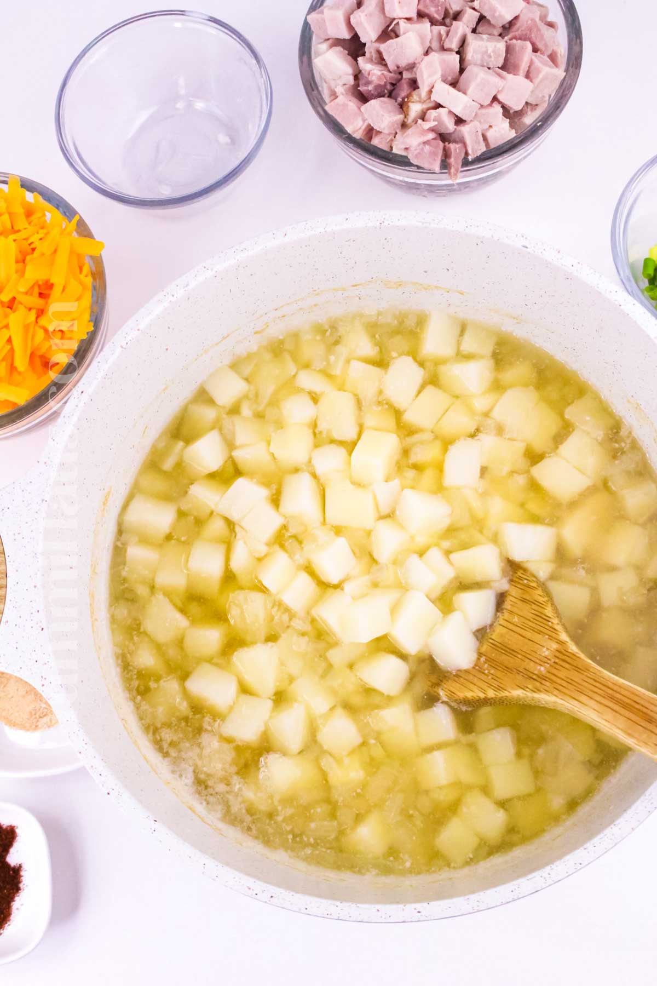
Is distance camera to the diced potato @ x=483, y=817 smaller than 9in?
No

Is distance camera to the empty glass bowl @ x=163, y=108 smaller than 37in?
Yes

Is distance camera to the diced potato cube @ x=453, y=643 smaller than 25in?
Yes

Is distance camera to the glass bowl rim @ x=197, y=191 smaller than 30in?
Yes

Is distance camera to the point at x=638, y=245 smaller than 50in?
Yes

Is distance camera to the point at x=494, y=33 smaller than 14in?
No

